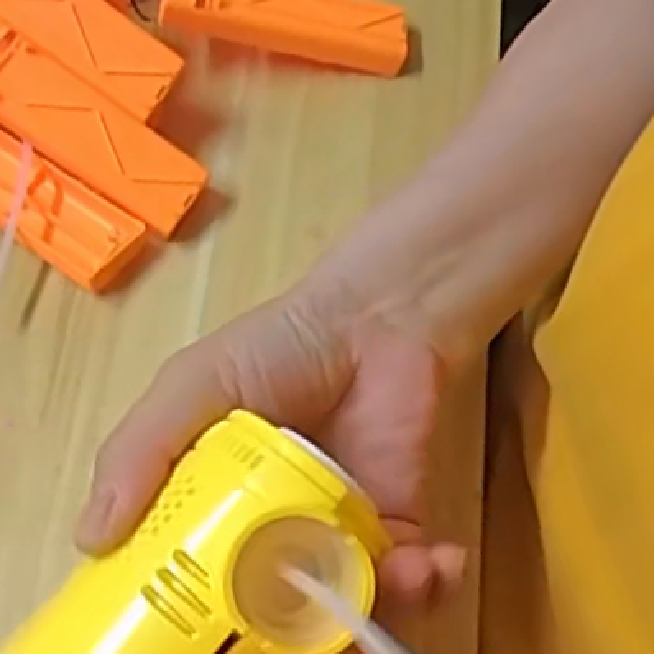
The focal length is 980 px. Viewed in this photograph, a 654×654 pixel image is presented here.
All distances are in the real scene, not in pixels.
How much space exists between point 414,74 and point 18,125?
0.179 metres

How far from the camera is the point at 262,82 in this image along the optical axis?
44.3 centimetres

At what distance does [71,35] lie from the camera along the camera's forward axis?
1.258ft

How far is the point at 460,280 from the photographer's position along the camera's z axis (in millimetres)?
312

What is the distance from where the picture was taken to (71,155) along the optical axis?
0.383 m

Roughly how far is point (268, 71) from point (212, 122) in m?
0.040

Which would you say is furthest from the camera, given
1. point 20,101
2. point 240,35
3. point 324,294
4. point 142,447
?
point 240,35

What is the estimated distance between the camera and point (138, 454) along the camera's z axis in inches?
9.45

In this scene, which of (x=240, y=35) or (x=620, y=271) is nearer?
(x=620, y=271)

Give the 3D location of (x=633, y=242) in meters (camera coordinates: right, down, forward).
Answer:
(0.081, -0.022, 0.263)

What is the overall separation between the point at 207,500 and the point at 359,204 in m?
0.219

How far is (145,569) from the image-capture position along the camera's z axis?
22.2 centimetres

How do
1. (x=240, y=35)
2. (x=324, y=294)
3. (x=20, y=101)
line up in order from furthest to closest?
(x=240, y=35)
(x=20, y=101)
(x=324, y=294)

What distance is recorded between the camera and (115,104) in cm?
38.8

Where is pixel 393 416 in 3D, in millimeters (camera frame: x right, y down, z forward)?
(19, 26, 284)

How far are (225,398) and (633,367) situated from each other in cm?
10.5

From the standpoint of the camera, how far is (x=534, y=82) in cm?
34.1

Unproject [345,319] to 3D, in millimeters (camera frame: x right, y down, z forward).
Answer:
(5, -2, 286)

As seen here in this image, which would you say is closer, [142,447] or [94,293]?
[142,447]

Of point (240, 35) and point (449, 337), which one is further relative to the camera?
point (240, 35)

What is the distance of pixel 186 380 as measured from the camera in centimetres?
25.7

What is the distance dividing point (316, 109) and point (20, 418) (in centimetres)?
19.0
